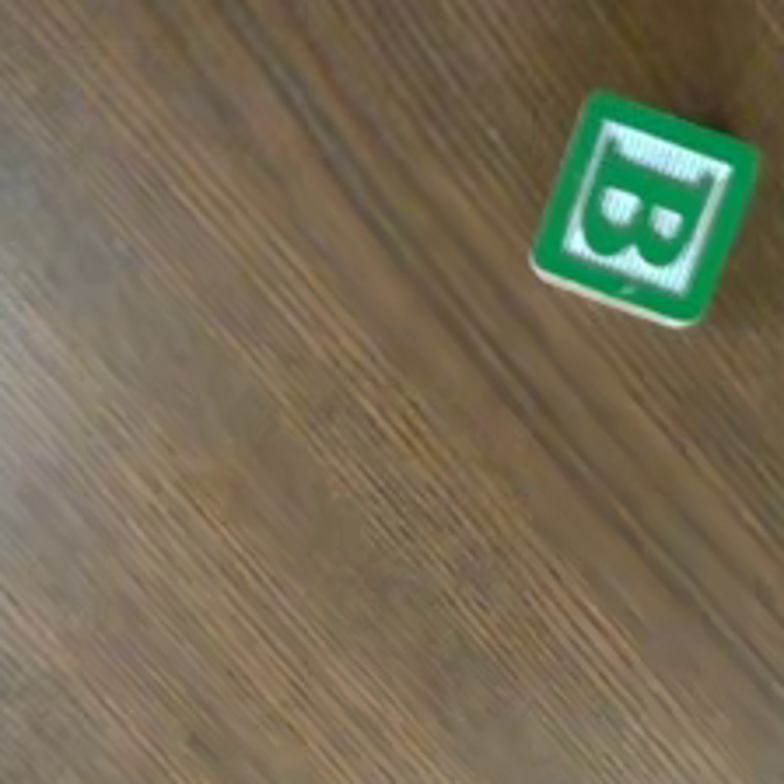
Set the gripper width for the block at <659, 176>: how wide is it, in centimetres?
3.1
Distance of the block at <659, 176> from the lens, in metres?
0.185
